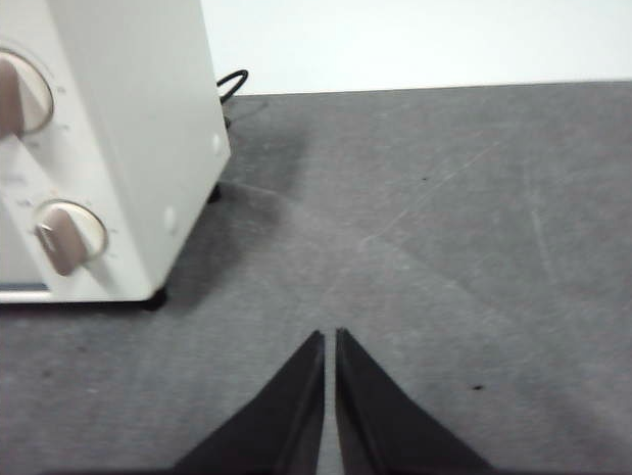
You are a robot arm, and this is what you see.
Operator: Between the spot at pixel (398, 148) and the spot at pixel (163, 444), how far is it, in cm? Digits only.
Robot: 37.9
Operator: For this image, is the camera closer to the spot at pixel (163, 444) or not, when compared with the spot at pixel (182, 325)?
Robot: Yes.
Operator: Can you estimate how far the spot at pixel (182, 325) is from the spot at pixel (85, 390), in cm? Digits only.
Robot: 6.4
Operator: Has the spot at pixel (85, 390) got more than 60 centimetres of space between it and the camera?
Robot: No.
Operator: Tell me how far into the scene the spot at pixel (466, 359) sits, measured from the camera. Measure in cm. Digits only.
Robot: 26.0
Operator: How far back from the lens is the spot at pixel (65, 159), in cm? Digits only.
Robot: 23.0
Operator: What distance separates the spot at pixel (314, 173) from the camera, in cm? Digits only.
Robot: 46.9
